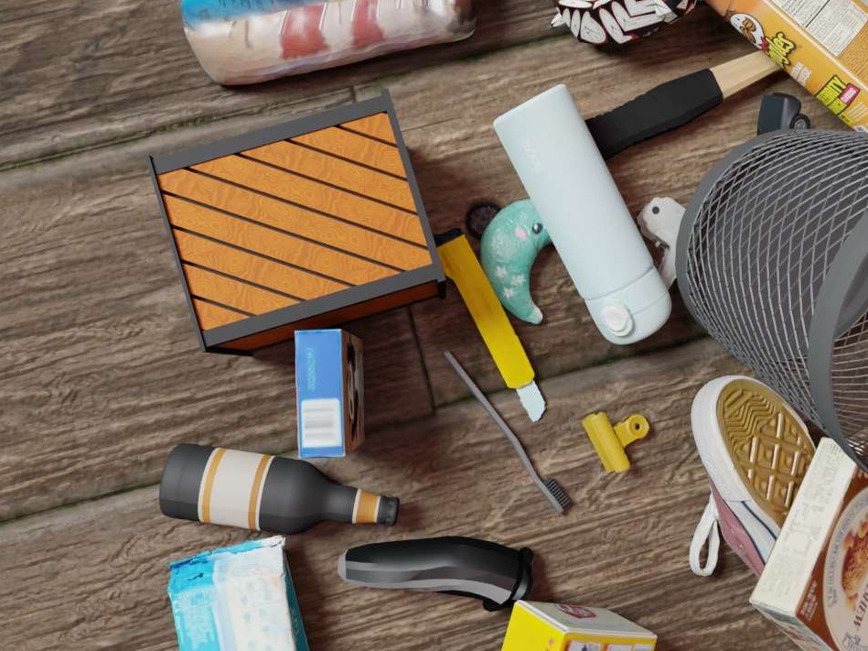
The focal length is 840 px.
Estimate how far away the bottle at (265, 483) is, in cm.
67.0
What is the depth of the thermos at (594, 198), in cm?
67.1
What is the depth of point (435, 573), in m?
0.65
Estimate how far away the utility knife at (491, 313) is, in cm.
69.9
